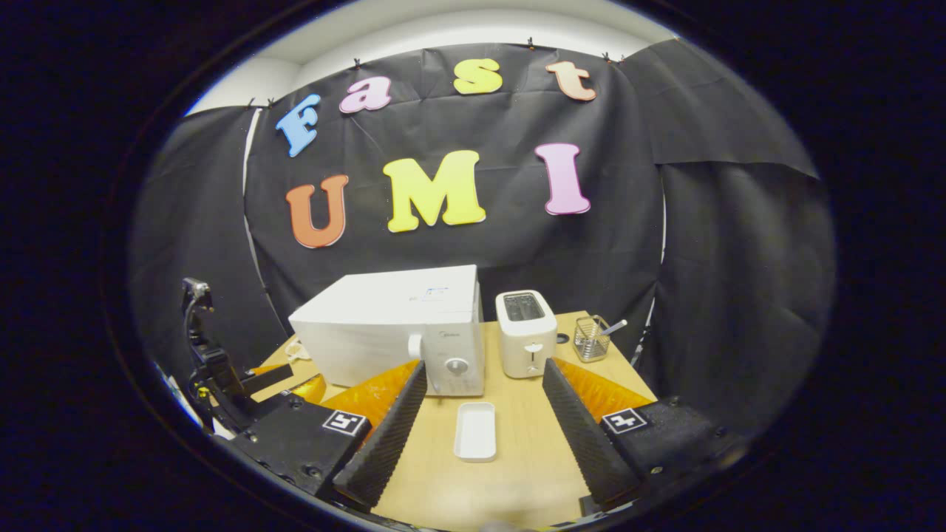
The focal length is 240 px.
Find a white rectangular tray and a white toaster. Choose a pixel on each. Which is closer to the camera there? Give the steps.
White rectangular tray: pixel (474, 431), depth ≈ 35.1 cm
White toaster: pixel (526, 333), depth ≈ 46.5 cm
Compare the depths: 35.1 < 46.5
Answer: white rectangular tray
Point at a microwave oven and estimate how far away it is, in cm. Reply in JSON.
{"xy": [392, 324], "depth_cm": 38.7}
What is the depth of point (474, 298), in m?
0.48
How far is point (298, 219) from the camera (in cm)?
78.9
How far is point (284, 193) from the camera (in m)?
0.75
